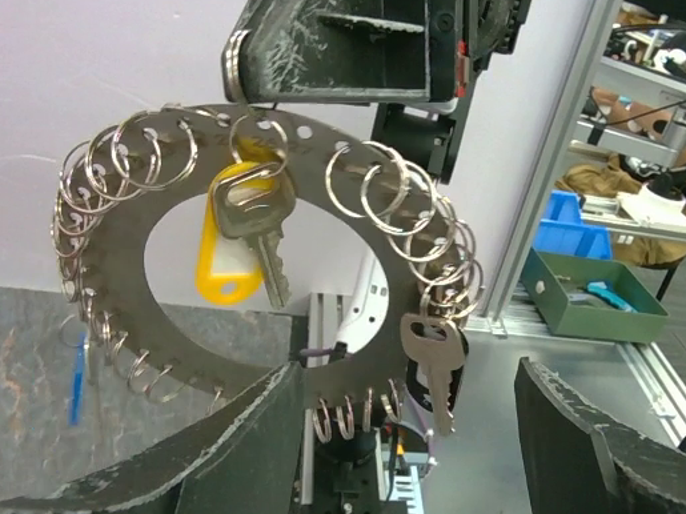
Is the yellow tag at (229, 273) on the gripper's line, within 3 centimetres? No.
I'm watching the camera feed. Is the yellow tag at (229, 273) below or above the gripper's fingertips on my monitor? Above.
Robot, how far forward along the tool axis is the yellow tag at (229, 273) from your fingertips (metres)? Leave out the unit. 0.036
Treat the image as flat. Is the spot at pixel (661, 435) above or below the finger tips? Below.
